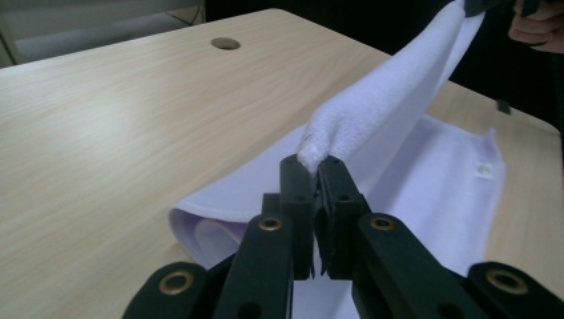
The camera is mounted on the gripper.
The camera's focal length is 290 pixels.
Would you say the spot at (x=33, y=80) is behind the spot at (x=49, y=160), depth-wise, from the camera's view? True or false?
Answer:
True.
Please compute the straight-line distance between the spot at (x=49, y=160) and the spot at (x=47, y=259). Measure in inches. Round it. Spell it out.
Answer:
Four inches.
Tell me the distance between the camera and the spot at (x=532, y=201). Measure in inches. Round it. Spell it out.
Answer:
Thirteen inches.
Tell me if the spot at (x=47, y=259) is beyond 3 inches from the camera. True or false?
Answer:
True.
